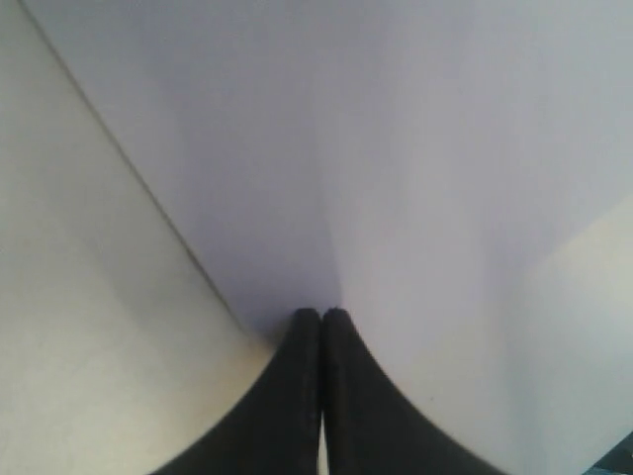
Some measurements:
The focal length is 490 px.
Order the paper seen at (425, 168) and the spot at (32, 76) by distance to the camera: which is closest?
The spot at (32, 76) is closest.
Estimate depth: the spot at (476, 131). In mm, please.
The depth is 130 millimetres.
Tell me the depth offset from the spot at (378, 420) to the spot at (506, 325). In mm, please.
Close to 92 millimetres.
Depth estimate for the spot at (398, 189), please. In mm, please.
Its depth is about 125 millimetres.
